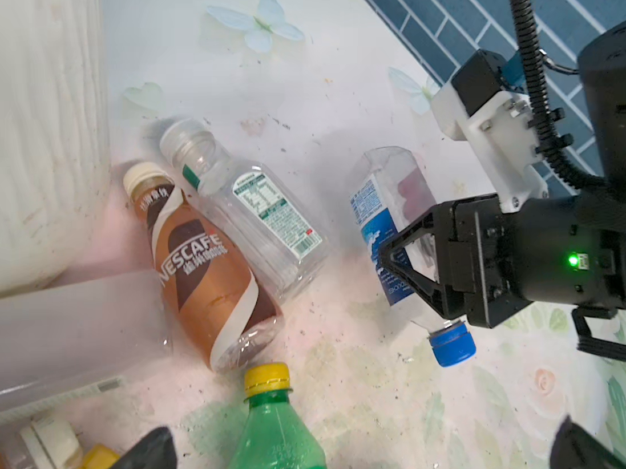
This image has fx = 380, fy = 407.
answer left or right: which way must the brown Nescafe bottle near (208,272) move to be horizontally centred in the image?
right
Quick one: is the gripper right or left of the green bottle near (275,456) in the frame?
right
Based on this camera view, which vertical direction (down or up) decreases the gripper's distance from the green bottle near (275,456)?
down
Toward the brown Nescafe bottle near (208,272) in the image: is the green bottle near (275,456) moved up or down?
up
